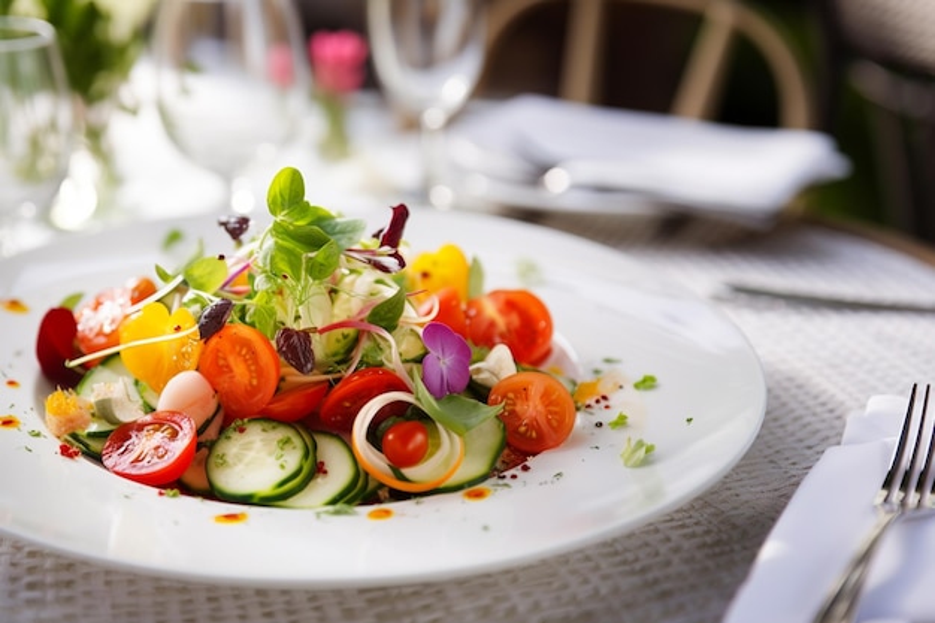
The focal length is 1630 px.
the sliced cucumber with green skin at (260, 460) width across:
37 millimetres.
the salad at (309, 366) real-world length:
206 millimetres.
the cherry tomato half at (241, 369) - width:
27 millimetres.
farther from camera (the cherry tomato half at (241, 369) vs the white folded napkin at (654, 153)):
The white folded napkin.
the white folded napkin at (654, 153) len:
218 millimetres.
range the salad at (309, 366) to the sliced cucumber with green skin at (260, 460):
45 millimetres.
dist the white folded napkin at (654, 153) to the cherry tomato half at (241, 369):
395 millimetres.
